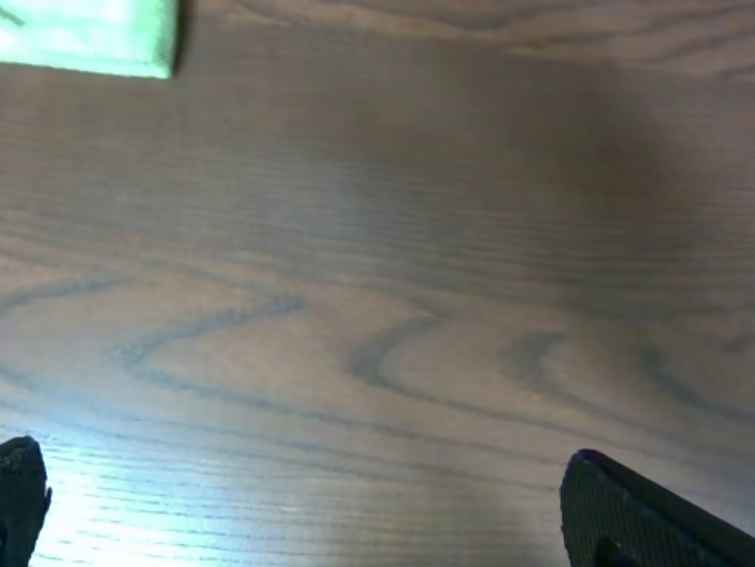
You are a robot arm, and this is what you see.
From the fingertips, the distance to the cloth at x=91, y=35 comes to 34.5 centimeters.
